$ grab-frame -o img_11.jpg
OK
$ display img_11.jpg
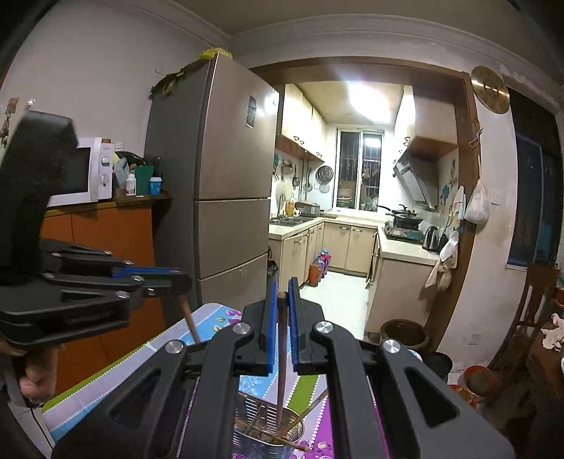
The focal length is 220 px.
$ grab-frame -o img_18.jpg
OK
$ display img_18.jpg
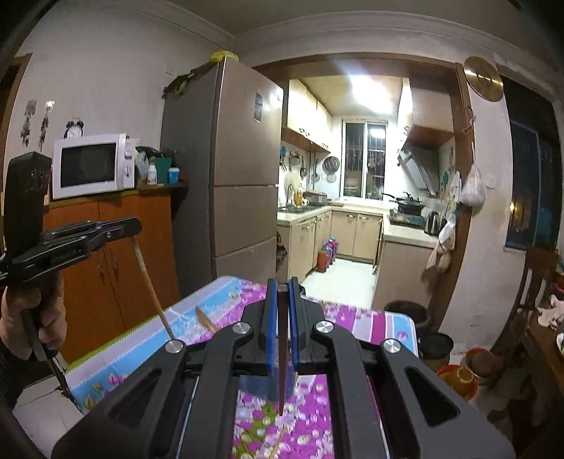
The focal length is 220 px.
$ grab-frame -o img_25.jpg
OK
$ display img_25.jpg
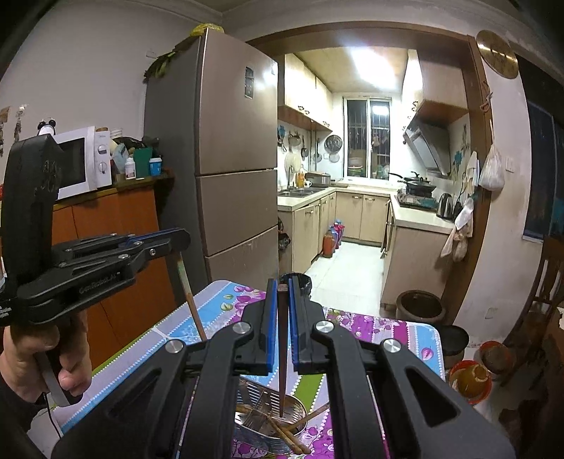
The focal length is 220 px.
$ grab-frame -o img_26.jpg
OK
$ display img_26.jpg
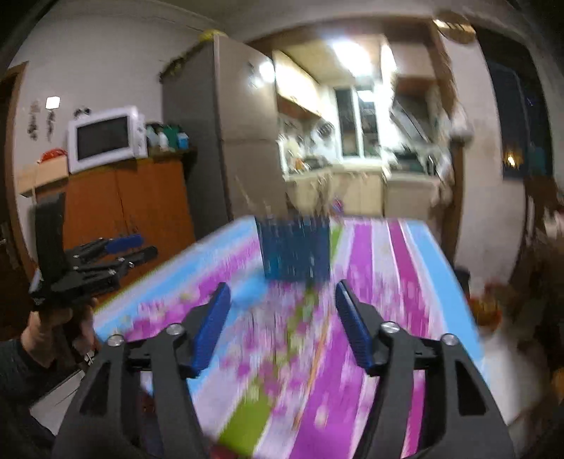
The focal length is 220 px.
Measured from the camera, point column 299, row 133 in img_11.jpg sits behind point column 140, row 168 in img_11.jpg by 140 centimetres.
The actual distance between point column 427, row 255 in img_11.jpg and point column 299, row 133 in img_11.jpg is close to 174 centimetres.
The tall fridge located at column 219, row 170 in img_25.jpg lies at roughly 86 centimetres from the camera.
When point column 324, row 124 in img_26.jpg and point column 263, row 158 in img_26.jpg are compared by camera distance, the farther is point column 324, row 124 in img_26.jpg.
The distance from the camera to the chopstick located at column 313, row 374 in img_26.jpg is 24 centimetres.
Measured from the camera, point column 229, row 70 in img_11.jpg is 77 centimetres away.
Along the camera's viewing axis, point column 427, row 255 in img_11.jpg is 137 centimetres out.
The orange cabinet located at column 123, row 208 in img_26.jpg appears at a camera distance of 77 centimetres.
